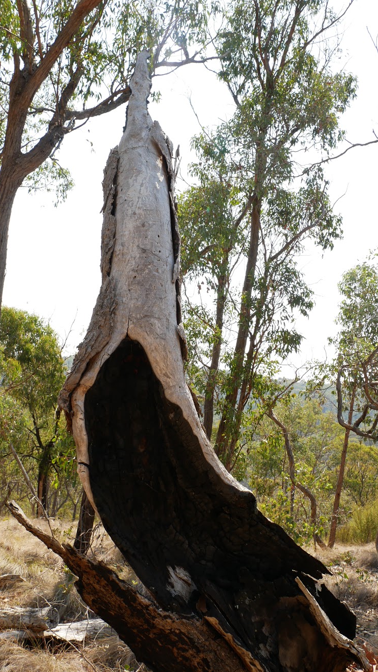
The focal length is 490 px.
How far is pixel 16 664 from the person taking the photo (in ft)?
9.31

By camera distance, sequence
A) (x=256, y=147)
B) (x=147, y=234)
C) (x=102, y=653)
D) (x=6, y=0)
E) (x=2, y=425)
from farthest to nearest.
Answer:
(x=2, y=425) → (x=256, y=147) → (x=6, y=0) → (x=102, y=653) → (x=147, y=234)

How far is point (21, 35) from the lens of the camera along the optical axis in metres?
6.18

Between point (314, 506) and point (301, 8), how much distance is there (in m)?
7.97

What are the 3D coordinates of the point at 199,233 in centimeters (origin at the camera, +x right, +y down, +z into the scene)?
(15, -143, 698)

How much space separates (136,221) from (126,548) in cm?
116

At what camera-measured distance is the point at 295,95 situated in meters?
7.24

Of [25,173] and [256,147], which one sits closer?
[25,173]

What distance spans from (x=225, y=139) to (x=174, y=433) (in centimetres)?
653

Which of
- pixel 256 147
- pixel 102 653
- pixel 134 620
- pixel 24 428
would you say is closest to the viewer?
pixel 134 620

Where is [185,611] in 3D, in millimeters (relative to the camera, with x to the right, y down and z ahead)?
(-10, 790, 1403)

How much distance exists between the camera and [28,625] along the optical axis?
338 cm

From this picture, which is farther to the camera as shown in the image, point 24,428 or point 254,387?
point 24,428

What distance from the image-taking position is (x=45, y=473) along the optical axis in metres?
11.3

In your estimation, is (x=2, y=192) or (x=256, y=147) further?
(x=256, y=147)

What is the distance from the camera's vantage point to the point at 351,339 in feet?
27.4

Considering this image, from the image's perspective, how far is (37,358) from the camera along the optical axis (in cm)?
1319

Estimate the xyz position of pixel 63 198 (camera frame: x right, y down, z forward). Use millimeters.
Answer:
(-2403, -2630, 9561)

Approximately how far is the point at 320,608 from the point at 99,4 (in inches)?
312

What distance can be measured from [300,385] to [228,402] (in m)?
4.42

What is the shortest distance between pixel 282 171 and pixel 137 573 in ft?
21.0

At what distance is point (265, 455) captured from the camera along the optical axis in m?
5.28

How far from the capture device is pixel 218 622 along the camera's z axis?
4.28ft
